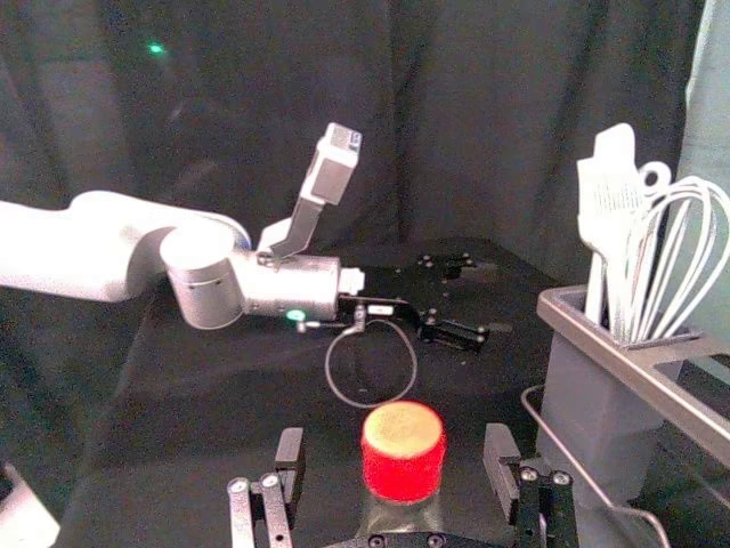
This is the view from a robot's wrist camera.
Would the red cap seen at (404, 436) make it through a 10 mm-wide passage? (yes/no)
no
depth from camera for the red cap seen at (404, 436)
159 mm
